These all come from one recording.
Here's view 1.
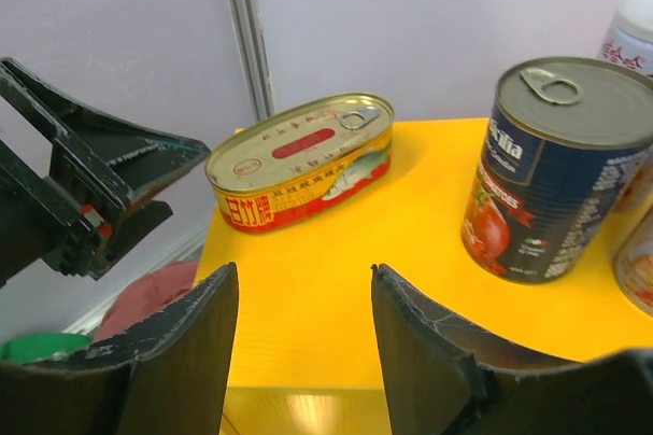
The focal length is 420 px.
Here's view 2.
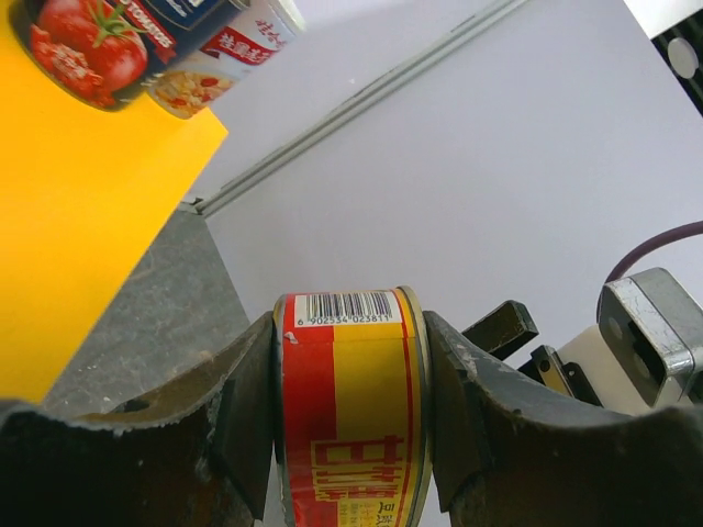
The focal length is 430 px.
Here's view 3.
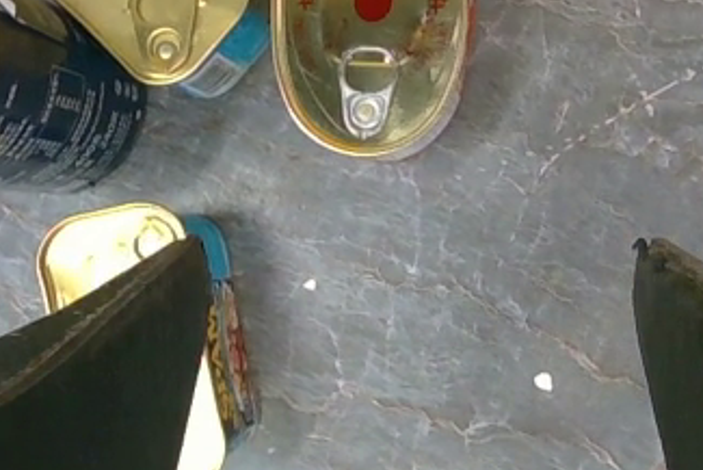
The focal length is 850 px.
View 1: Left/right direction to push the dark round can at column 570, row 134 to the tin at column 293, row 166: left.
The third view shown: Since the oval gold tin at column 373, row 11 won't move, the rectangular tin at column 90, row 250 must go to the right in the image to meet it.
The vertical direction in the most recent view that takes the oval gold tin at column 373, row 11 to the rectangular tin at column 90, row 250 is down.
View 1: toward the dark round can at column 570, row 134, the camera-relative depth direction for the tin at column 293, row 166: closer
